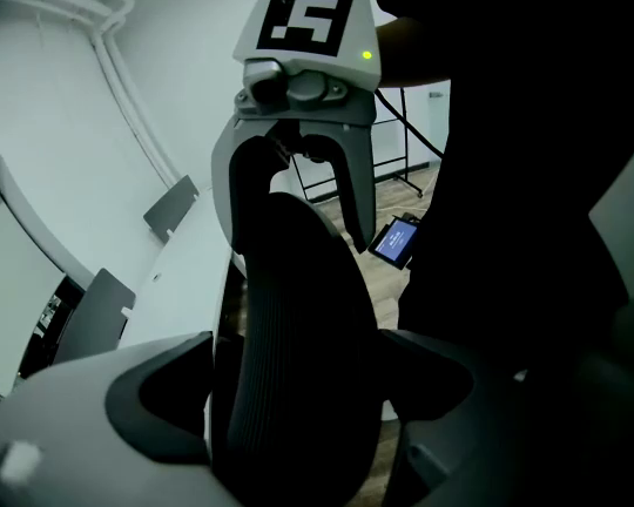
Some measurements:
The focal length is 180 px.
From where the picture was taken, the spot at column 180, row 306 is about 0.575 m away.
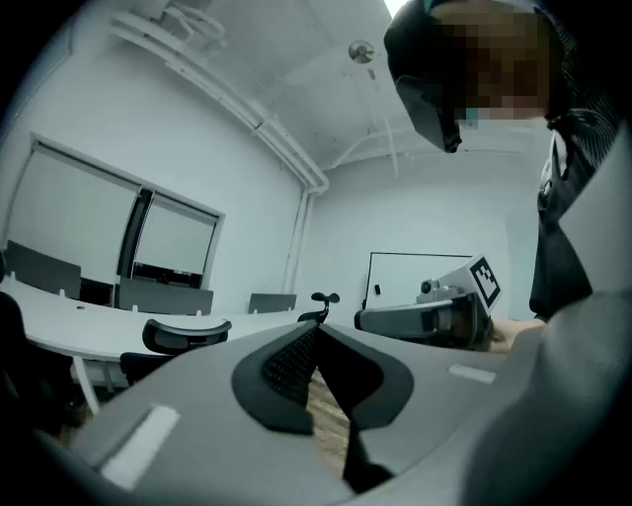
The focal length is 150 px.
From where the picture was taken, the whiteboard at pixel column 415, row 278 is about 1.486 m away.
